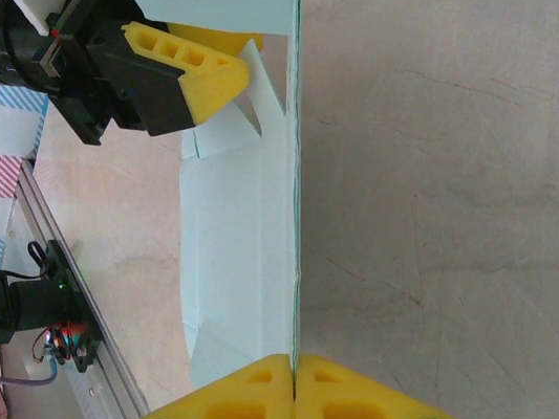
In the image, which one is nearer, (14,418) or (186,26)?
(186,26)

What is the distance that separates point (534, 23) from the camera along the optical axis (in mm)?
188

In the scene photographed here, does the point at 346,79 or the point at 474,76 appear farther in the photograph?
the point at 346,79

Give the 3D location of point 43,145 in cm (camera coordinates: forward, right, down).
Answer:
(65.6, -37.2, -10.1)

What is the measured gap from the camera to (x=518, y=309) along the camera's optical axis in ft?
0.611

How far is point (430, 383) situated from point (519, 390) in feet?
0.142

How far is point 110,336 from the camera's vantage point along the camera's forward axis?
0.473 meters

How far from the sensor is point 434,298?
0.214 meters

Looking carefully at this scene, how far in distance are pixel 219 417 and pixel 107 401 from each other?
1.582ft

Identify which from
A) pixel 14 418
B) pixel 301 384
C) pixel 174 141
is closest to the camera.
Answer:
pixel 301 384

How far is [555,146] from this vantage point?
0.590ft

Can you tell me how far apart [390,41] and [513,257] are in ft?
0.451

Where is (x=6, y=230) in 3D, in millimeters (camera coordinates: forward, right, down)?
(789, -520, 41)

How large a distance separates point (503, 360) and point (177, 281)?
0.277 meters

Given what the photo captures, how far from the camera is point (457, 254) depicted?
0.207 meters

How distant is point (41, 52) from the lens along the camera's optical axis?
208 mm

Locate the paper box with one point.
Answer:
(235, 254)

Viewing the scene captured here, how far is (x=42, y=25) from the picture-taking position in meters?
0.212
